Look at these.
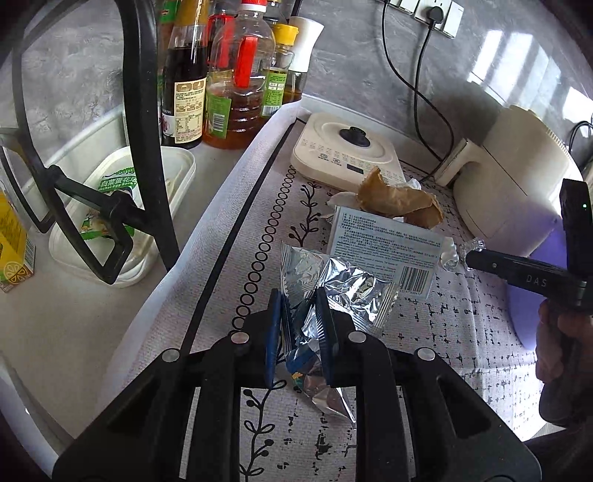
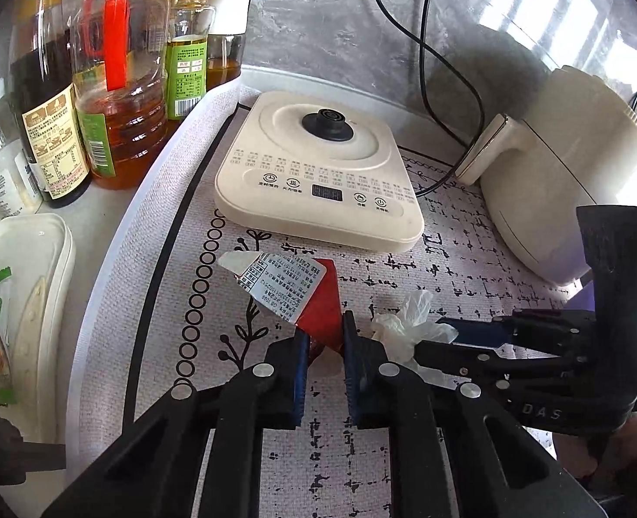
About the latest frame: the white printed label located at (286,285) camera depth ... 106 mm
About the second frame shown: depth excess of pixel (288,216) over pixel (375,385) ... 100 mm
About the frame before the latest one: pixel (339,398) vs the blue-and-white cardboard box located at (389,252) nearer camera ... Pixel (339,398)
